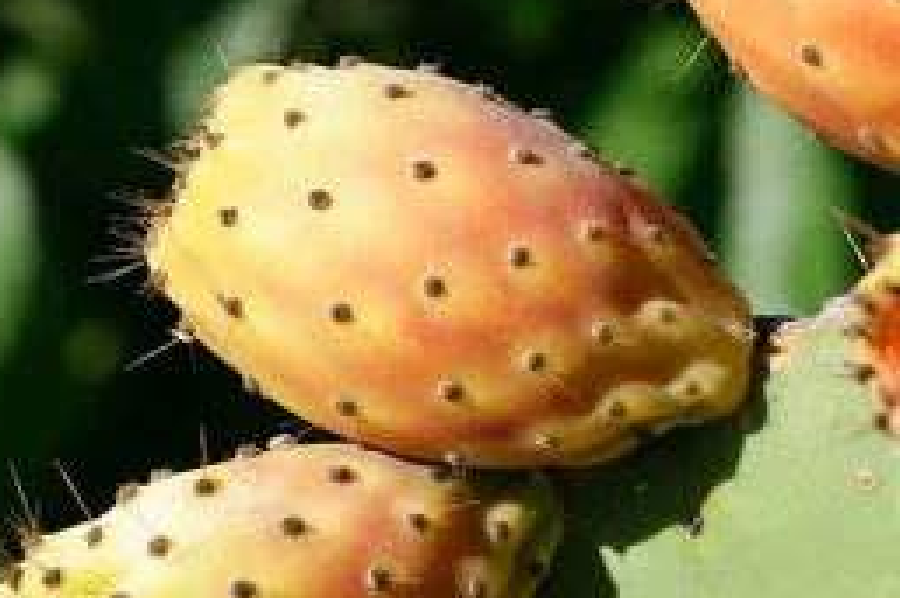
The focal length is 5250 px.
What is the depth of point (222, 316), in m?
0.640
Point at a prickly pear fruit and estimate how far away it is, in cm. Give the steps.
Pixel: (439, 271)
Edges: (180, 180), (747, 375)
Span in the image = √((747 - 180)² + (375 - 180)²) = 600 px
True span ≈ 7.2 cm
Distance from the camera = focal length · true span / span in the image = 5250 · 7.2 / 600 = 63.0 cm
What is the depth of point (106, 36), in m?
1.131
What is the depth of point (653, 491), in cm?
65.3
